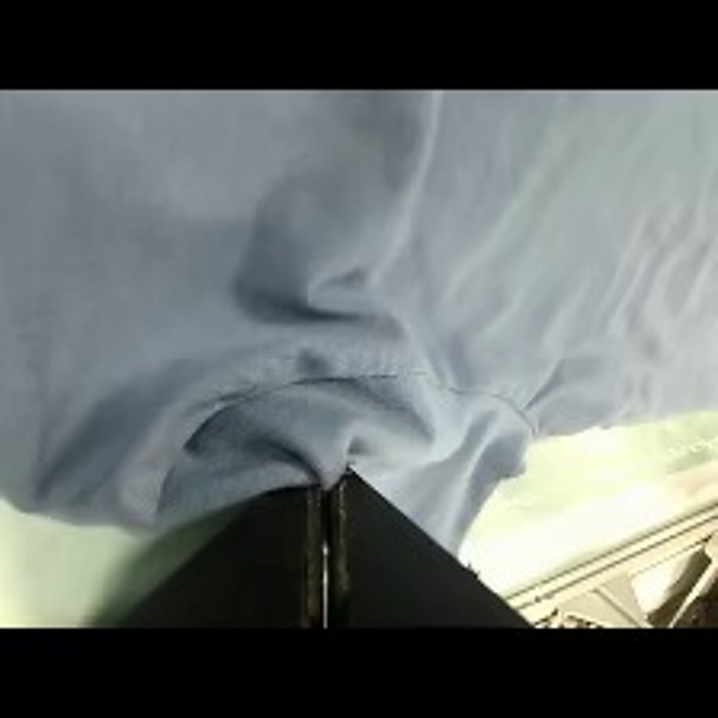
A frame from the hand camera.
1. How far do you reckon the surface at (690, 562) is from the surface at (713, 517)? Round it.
5 cm
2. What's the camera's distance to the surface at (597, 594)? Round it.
44 cm
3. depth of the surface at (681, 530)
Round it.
52 cm
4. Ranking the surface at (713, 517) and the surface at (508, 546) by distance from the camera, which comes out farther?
the surface at (713, 517)
